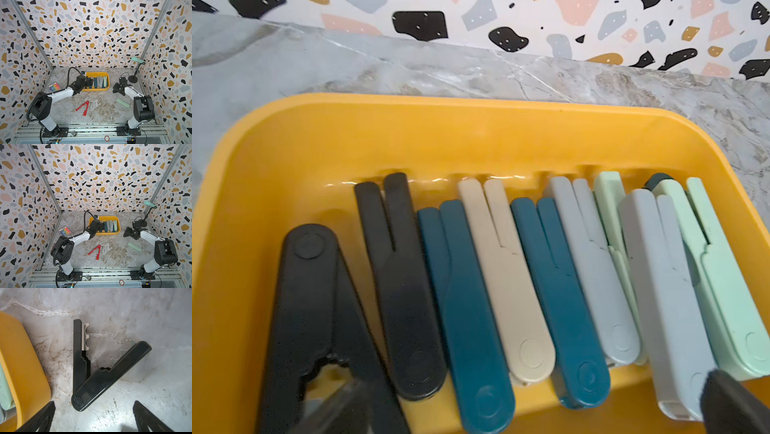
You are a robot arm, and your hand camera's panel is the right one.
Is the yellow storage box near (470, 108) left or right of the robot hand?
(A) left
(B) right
A
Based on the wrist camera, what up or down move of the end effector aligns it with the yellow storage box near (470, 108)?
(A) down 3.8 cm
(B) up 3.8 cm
B
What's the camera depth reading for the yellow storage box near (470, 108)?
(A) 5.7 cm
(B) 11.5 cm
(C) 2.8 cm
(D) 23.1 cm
D
